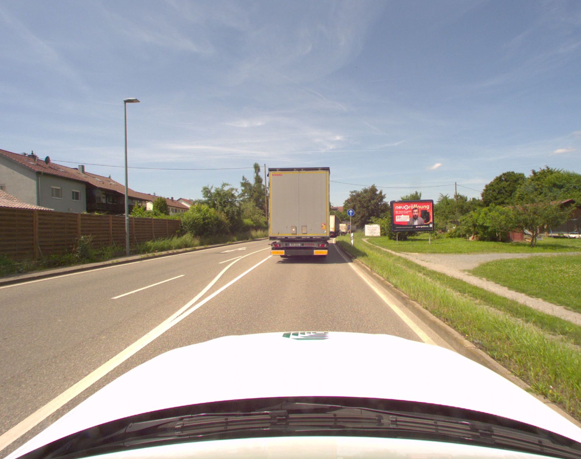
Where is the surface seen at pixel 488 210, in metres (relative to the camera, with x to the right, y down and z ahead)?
(18.84, -1.78, 26.12)

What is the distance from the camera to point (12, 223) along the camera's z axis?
9786 mm

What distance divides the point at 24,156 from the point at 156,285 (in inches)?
1515

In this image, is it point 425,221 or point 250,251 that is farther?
point 425,221

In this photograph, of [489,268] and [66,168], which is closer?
[489,268]

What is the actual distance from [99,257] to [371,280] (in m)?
12.1

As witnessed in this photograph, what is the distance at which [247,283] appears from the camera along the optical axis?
25.5ft

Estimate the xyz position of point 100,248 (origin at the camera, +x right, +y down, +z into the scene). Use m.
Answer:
(-8.89, 0.88, 13.64)

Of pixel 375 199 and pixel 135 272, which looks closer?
pixel 135 272

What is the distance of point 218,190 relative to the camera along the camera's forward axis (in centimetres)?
3134

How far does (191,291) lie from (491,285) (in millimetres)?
8790

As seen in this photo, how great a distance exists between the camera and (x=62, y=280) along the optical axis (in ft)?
28.5

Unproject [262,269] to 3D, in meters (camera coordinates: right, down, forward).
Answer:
(-1.00, 1.44, 10.48)

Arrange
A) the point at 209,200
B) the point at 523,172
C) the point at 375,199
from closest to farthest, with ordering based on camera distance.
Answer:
the point at 209,200 < the point at 375,199 < the point at 523,172

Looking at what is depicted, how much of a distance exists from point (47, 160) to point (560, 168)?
7644 centimetres

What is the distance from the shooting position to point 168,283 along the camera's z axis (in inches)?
313

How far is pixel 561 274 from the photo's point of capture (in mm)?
9090

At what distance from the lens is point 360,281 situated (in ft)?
25.6

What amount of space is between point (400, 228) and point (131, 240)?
69.1ft

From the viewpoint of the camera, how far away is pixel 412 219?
2533cm

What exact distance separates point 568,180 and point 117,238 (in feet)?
202

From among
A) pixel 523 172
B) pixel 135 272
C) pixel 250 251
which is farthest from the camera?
pixel 523 172

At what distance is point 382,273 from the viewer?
7613 mm
